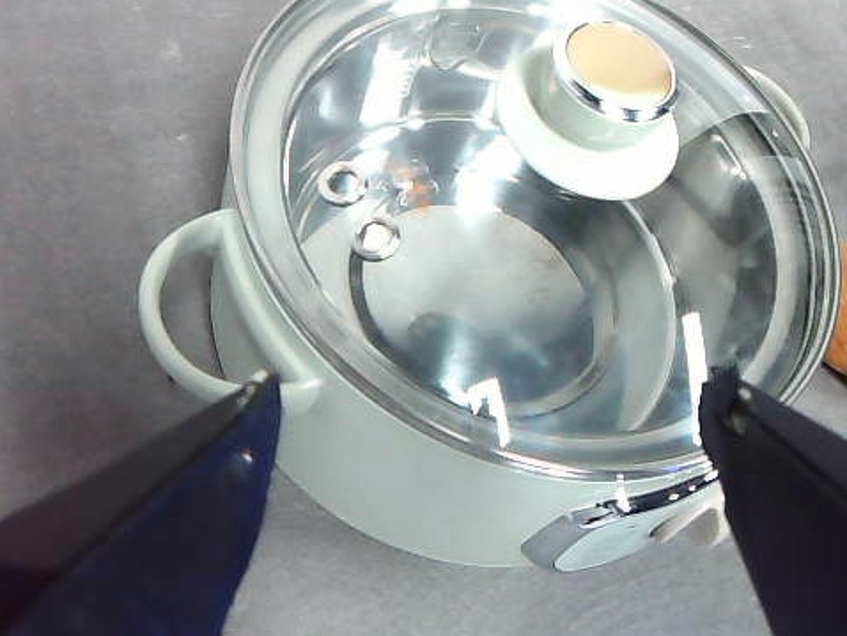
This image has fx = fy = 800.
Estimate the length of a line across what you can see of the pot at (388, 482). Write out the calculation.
Physical size ~ 27.0 cm
Edges: (355, 529), (652, 1)
Size in the image = sqrt((652 - 355)**2 + (529 - 1)**2) = 606 px
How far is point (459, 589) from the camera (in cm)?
35.3
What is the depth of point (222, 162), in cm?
43.2
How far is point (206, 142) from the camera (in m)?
0.435
